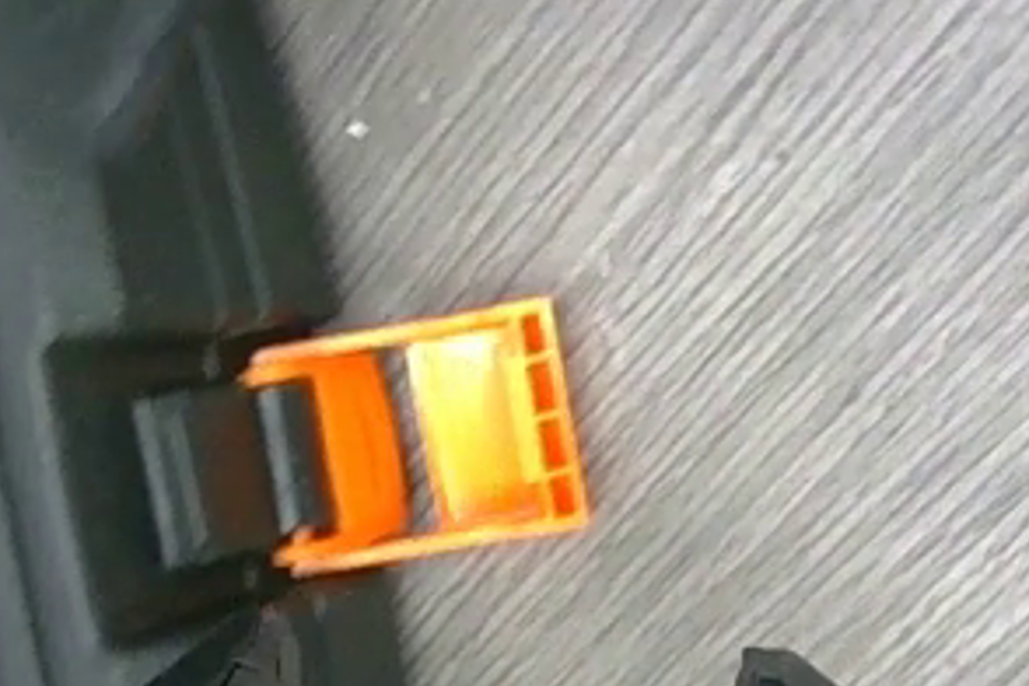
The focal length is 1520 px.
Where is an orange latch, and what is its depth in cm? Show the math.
Pixel: (481, 358)
Edge pixels: (395, 326), (435, 550)
Apparent span = √((435 - 395)² + (550 - 326)²) = 228 px
Physical span ≈ 3.7 cm
Depth = focal length × physical span / apparent span = 1520 × 3.7 / 228 = 24.7 cm
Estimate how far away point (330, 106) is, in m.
0.26
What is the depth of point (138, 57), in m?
0.14
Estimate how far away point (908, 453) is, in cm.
22.5
